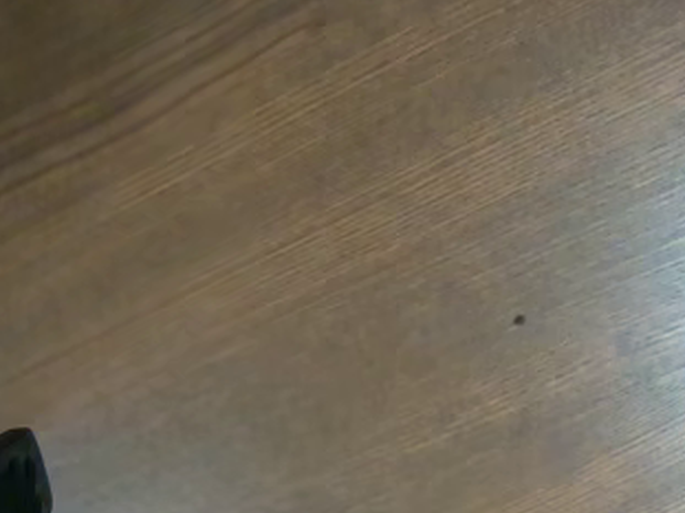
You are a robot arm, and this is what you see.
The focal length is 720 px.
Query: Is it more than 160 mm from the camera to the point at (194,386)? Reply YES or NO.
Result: YES
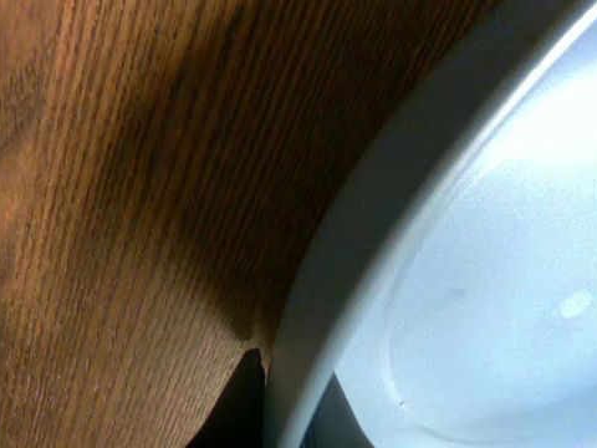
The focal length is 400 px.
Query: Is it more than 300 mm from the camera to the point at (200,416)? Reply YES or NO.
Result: NO
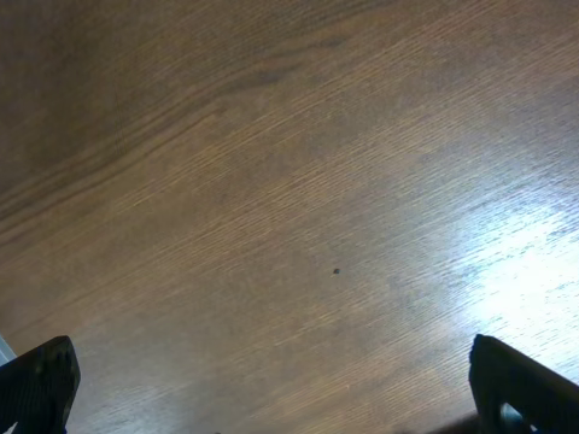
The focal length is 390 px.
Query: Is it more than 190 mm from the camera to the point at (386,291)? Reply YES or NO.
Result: YES
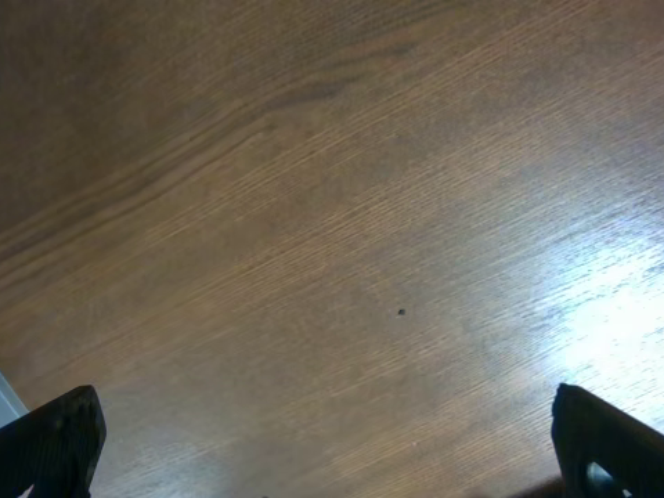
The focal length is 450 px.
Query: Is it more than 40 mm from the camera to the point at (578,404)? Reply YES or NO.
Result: YES
